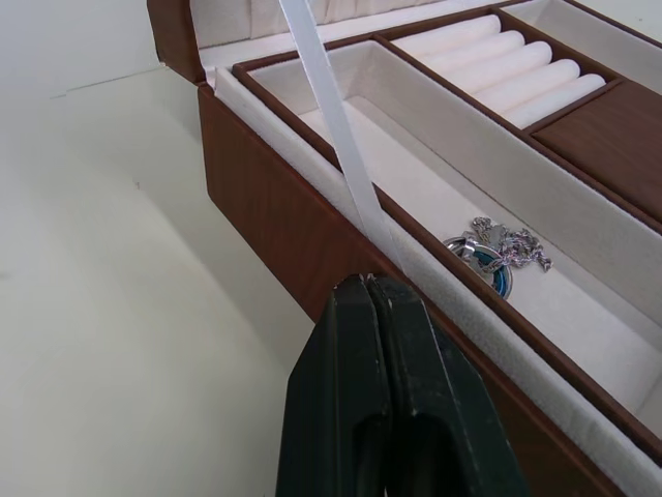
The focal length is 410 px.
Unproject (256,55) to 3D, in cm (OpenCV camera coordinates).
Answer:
(-2.7, -6.8, 14.6)

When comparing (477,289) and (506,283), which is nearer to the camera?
(477,289)

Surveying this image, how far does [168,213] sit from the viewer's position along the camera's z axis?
0.553 feet

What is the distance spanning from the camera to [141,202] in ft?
0.563

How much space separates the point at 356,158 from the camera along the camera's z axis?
0.101 metres

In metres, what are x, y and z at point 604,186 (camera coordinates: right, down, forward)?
(0.090, -0.019, 0.134)

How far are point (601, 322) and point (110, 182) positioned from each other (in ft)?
0.654

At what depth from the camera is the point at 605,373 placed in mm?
131

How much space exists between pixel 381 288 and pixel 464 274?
22 millimetres

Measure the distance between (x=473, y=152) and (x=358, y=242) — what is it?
0.279ft

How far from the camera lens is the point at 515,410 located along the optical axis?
0.086 meters

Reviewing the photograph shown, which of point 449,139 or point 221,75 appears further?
point 449,139

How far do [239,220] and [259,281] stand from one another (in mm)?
25

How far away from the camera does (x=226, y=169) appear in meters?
0.146

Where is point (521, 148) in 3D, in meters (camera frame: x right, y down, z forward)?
(0.068, -0.035, 0.145)

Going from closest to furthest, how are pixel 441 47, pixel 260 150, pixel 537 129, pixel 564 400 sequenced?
pixel 564 400 < pixel 260 150 < pixel 537 129 < pixel 441 47

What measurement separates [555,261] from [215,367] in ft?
0.416

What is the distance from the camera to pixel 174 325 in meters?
0.141

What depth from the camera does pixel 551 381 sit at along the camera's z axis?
0.270ft

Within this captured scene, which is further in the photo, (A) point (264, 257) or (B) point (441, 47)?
(B) point (441, 47)

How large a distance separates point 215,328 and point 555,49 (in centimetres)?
21.2

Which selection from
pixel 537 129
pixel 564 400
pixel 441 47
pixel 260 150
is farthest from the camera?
pixel 441 47

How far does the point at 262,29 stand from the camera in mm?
155
